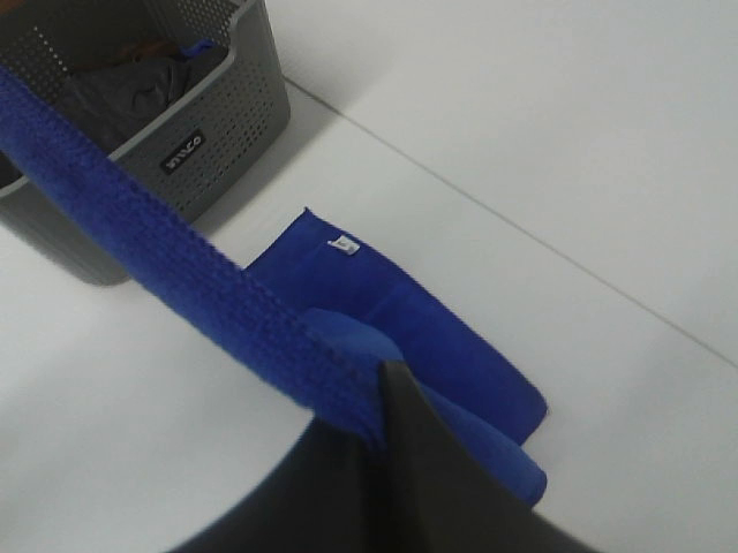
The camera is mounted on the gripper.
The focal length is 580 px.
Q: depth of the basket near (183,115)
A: 54.7 cm
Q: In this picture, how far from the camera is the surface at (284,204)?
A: 64.7 cm
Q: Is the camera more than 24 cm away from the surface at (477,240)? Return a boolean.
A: True
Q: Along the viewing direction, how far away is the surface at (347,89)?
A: 71.6 cm
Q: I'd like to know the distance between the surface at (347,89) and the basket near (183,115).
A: 23.6 cm
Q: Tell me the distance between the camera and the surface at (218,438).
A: 53.4 cm
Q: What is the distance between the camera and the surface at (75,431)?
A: 55.4 cm
